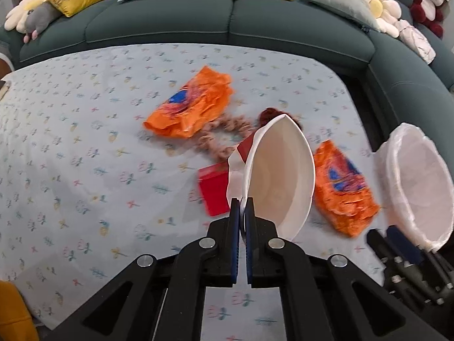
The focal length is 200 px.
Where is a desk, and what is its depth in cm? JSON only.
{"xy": [77, 148], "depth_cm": 23.4}
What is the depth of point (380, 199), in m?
0.250
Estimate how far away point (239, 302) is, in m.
0.169
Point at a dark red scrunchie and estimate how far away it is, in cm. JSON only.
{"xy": [269, 113], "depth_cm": 27.6}
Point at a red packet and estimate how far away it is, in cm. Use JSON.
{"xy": [214, 190], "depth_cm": 20.5}
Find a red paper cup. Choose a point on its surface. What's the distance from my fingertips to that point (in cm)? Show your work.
Where the fingertips would meet: at (241, 203), depth: about 13.1 cm
Red paper cup: at (281, 174), depth: about 14.8 cm
Forward = object depth - fingertip depth = 14.8 - 13.1 = 1.7 cm
Right of the fingertips: about 2.9 cm
Down from the fingertips: about -1.7 cm
Distance = sqrt(forward^2 + right^2 + down^2) = sqrt(1.7^2 + 2.9^2 + (-1.7)^2) = 3.8 cm
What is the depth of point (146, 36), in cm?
68.0
